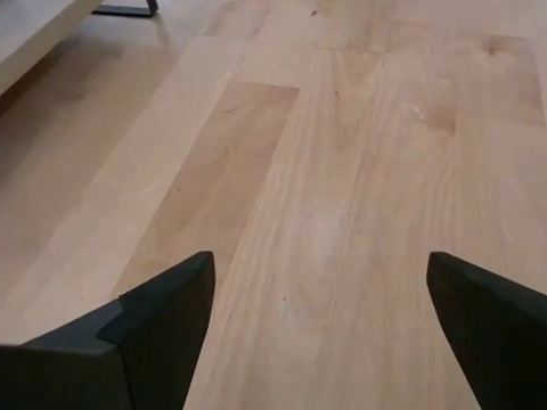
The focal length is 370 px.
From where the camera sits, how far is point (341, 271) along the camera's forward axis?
0.156 m

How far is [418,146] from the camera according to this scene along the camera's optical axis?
0.194 m

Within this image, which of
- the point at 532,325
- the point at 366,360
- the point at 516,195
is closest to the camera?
the point at 532,325

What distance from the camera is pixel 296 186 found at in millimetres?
185

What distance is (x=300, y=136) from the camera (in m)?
0.207

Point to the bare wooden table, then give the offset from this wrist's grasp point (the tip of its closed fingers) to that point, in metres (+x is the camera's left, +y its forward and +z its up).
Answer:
(396, 171), offset (-0.049, 0.076, 0.037)

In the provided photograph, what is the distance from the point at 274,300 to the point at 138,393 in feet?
0.291

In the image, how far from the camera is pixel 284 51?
257 mm

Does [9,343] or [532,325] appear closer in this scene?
[532,325]

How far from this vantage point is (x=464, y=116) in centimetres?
20.3

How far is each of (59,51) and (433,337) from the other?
0.316 metres

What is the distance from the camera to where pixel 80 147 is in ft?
0.718

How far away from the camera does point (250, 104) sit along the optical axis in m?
0.227

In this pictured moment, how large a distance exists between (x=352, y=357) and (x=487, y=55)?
213mm

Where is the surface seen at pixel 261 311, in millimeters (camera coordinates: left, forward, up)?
(5, 149, -43)

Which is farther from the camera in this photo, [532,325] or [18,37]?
[18,37]

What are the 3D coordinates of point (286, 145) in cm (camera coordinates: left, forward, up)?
(-0.7, 20.3, 3.3)

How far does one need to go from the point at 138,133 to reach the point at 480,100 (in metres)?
0.201
